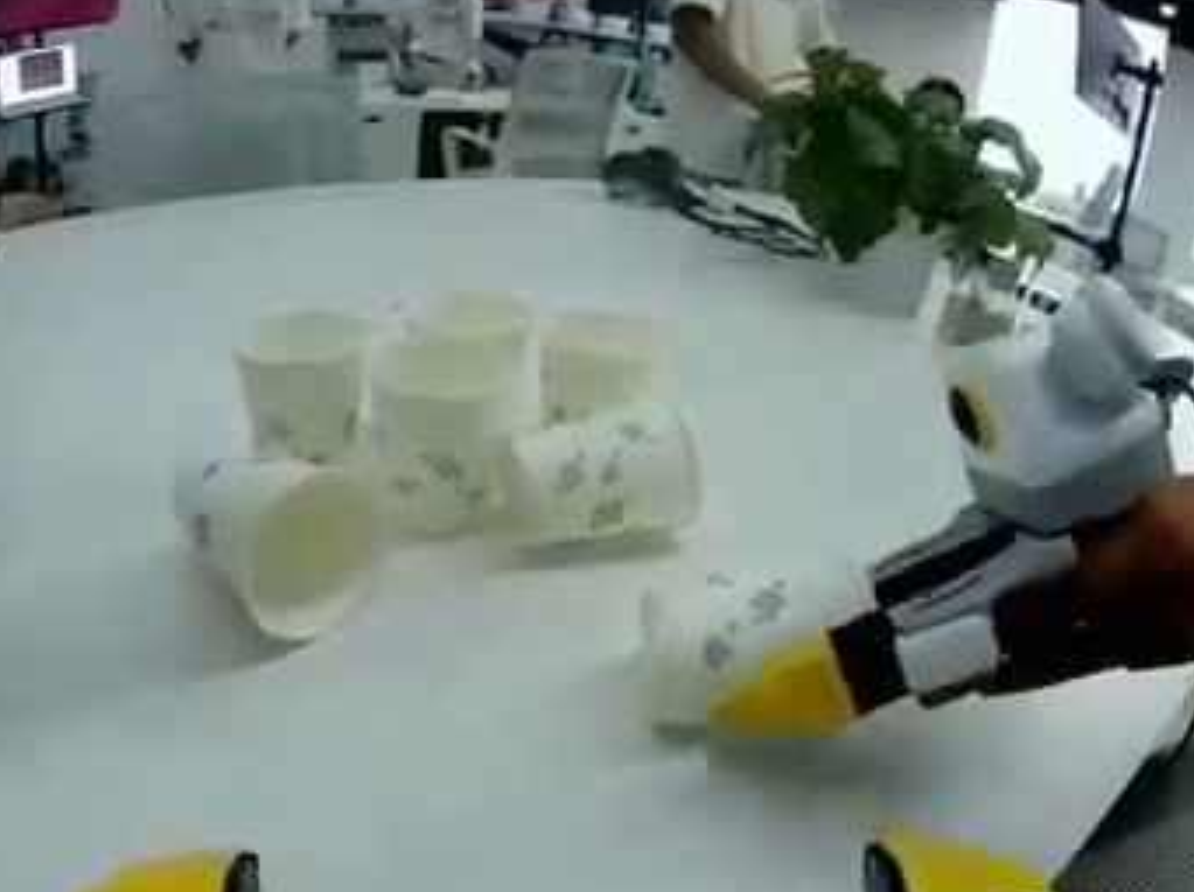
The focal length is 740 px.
the white paper cup near (x=597, y=477) tip-to-tip length: 8.9 centimetres
object width the white paper cup near (x=597, y=477): 5.7 centimetres
